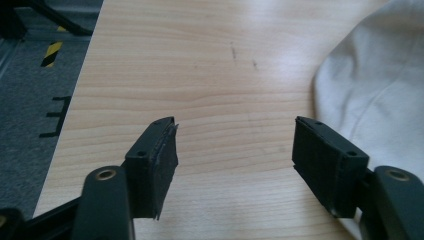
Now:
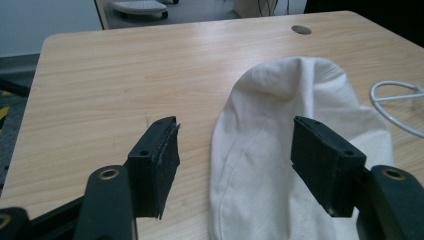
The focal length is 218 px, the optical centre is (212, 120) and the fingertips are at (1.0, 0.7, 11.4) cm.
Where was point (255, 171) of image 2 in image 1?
[395, 126]
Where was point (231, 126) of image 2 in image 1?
[343, 73]
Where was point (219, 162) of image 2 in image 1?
[333, 110]
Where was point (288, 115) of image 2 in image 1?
out of view
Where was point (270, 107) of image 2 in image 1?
[418, 51]
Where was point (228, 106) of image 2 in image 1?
[342, 49]
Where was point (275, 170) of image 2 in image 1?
[420, 131]
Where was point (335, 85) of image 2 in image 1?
out of view
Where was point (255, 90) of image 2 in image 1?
[403, 26]
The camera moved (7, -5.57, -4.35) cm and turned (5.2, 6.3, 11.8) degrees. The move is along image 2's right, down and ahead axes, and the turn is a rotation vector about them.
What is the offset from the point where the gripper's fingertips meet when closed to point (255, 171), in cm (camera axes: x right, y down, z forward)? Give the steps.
In image 1: (395, 126)
Lens distortion: small
With the camera's turn undone = (395, 126) rotated by (-5.2, -6.3, -11.8) degrees = (357, 112)
Shift in x = 357 - 255 = 102 px
Pixels from centre = 357 - 212 = 145 px
Depth = (focal length * move right - pixels from centre * move ahead) / shift = (218 * 7 - 145 * (-4.35)) / 102 = (1526 - (-630.75)) / 102 = 2156.75 / 102 = 21.1 cm
Right of the camera = (x - centre x) * depth / focal length = (255 - 212) * 21.1 / 218 = 4.2 cm
Down from the camera = (y - centre y) * depth / focal length = (171 - 120) * 21.1 / 218 = 4.9 cm
From the fingertips = (right, down, depth) - fingertips = (4.2, 4.9, 21.1) - (1.0, 0.7, 11.4) = (3.2, 4.2, 9.7) cm
Between the fingers? no
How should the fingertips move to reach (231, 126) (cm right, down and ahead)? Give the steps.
In image 1: (343, 73)
Lens distortion: small
With the camera's turn undone = (343, 73) rotated by (-5.2, -6.3, -11.8) degrees = (301, 74)
Shift in x = 301 - 231 = 70 px
Pixels from centre = 301 - 212 = 89 px
Depth = (focal length * move right - pixels from centre * move ahead) / shift = (218 * 7 - 89 * (-4.35)) / 70 = (1526 - (-387.15)) / 70 = 1913.15 / 70 = 27.3 cm
Right of the camera = (x - centre x) * depth / focal length = (231 - 212) * 27.3 / 218 = 2.4 cm
Down from the camera = (y - centre y) * depth / focal length = (126 - 120) * 27.3 / 218 = 0.8 cm
From the fingertips = (right, down, depth) - fingertips = (2.4, 0.8, 27.3) - (1.0, 0.7, 11.4) = (1.4, 0.1, 15.9) cm
Between the fingers? no
